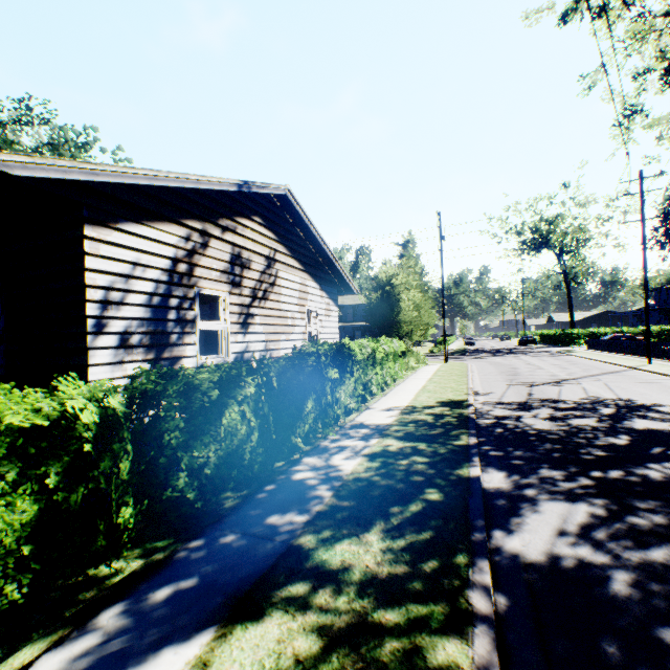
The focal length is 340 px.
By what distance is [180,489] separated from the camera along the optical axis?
4324 mm

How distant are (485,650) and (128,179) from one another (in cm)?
671

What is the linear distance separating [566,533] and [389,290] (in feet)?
50.2

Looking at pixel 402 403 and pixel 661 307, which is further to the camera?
pixel 661 307

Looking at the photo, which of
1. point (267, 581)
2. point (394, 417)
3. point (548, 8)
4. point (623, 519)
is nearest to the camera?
point (267, 581)

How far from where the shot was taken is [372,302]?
18.2 m

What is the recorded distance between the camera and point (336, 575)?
3.32m

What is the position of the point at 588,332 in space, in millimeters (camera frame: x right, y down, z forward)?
(34788, -359, 45906)

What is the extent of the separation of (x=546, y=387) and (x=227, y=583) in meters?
14.8

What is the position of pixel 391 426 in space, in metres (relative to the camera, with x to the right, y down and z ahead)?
(1.45, 2.37, 8.67)

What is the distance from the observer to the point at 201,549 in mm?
3832

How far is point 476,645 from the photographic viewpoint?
2.52 m

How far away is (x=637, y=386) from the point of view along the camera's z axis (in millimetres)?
13594

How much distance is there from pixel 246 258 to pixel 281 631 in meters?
7.42

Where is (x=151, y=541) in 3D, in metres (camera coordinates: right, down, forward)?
(-2.29, 2.58, 4.18)

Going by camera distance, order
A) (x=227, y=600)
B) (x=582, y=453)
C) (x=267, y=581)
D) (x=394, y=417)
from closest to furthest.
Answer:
(x=227, y=600) < (x=267, y=581) < (x=582, y=453) < (x=394, y=417)

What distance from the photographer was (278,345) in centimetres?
974

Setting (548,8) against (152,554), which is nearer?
(152,554)

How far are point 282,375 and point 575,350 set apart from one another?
1609 inches

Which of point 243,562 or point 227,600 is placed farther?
point 243,562

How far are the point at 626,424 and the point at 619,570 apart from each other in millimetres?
6697

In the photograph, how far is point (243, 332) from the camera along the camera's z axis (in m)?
8.22

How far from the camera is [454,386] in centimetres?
1473
